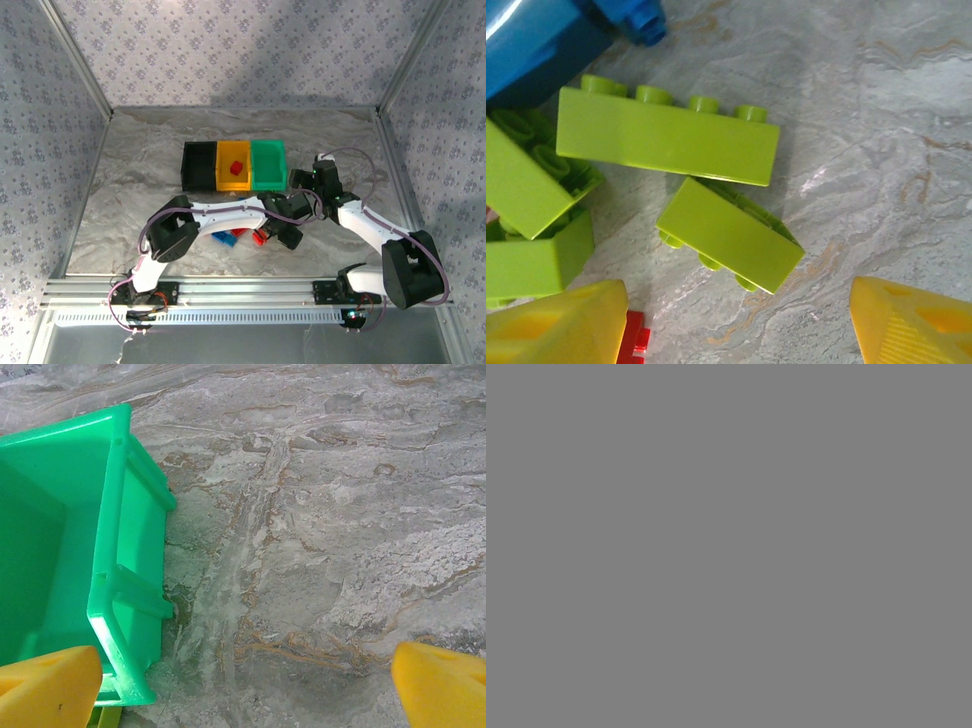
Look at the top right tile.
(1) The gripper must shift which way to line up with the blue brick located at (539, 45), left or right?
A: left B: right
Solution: A
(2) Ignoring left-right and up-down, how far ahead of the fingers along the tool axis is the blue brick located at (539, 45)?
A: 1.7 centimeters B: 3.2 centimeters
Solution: A
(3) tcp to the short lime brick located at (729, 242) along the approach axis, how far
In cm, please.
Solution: 1.3 centimeters
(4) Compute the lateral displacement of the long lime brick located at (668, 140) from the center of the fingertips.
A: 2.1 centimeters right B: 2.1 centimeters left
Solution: B
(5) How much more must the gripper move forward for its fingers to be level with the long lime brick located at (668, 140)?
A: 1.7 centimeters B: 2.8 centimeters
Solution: A
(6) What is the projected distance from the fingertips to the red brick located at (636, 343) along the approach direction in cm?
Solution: 1.4 centimeters
